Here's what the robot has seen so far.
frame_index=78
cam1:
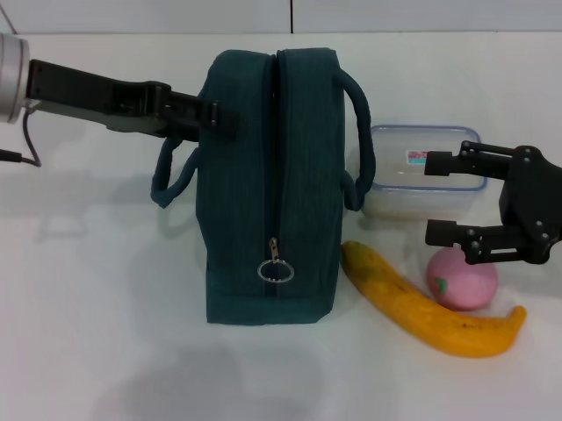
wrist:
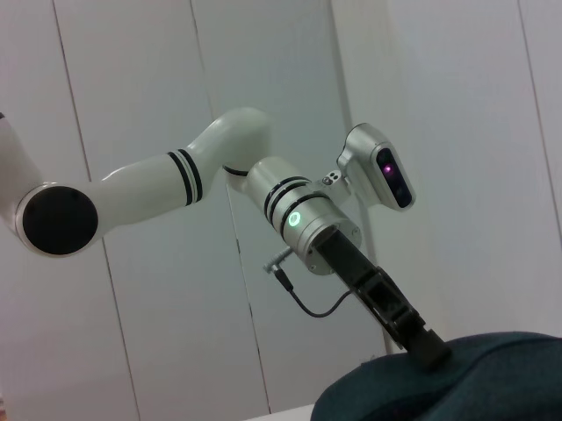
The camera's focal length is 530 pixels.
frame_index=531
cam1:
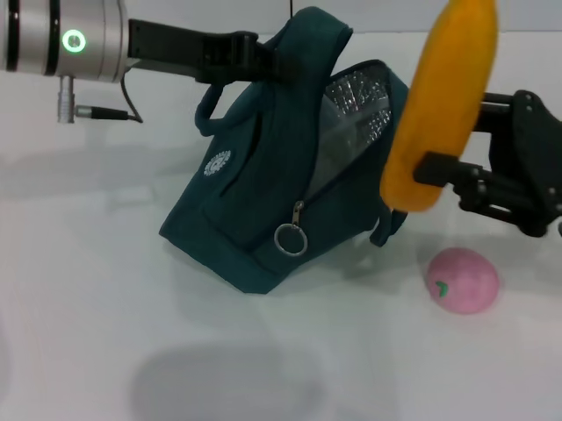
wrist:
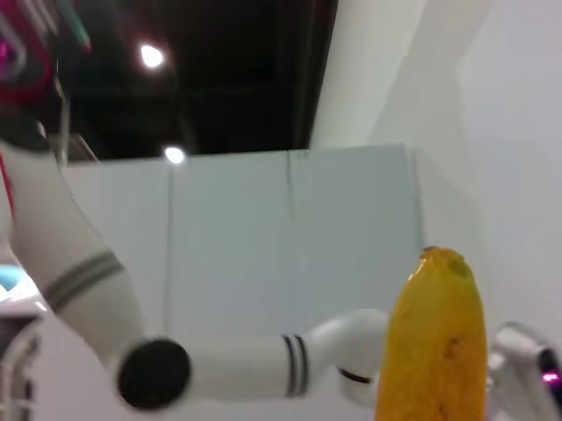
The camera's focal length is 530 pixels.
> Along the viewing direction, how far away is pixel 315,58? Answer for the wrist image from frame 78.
1.38 m
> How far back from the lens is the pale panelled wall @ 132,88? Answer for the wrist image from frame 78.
1.41 m
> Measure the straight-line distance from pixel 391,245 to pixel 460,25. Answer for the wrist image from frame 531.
0.58 m
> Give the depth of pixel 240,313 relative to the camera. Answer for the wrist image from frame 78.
1.47 m
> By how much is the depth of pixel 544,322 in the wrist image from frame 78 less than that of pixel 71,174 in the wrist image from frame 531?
0.88 m
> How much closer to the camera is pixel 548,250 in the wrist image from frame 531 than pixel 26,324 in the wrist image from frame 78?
0.62 m
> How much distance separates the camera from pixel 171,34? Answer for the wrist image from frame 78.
1.40 m
